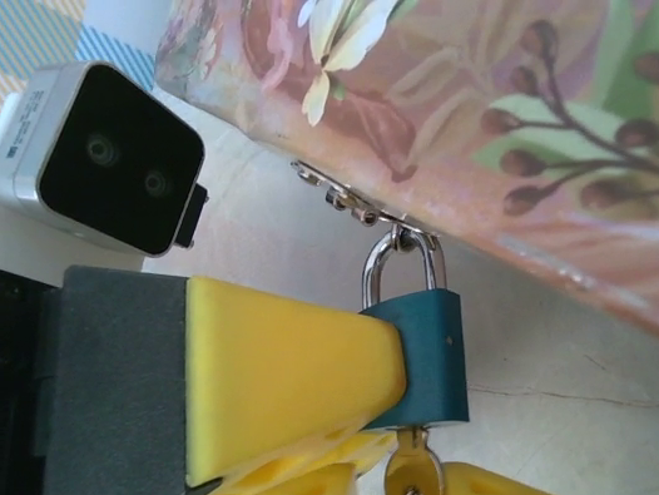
Query: In the image, is the blue padlock up or down from the silvery shackle?
1. up 2. down
Result: 2
Query: What 3D move in camera directions (left/right, up/down, forward/back) takes the brass-headed key near (414, 480) to the position of the silvery shackle near (371, 270)?
1. 0.8 cm left / 3.9 cm down / 1.9 cm forward 2. 0.8 cm left / 3.9 cm up / 1.9 cm forward
Result: 2
